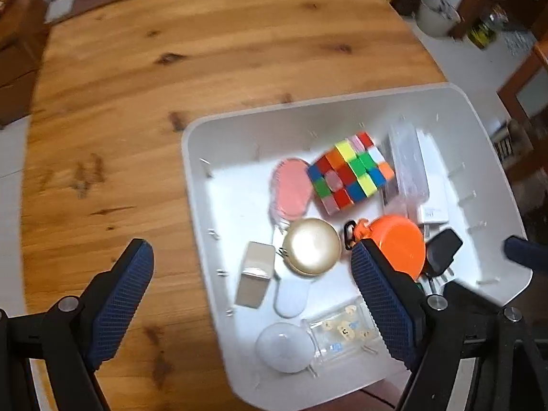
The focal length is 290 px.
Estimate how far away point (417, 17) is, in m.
1.361
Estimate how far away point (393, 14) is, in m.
0.445
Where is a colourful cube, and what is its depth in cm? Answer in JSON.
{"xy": [350, 173], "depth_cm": 24.2}
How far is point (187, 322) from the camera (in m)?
0.247
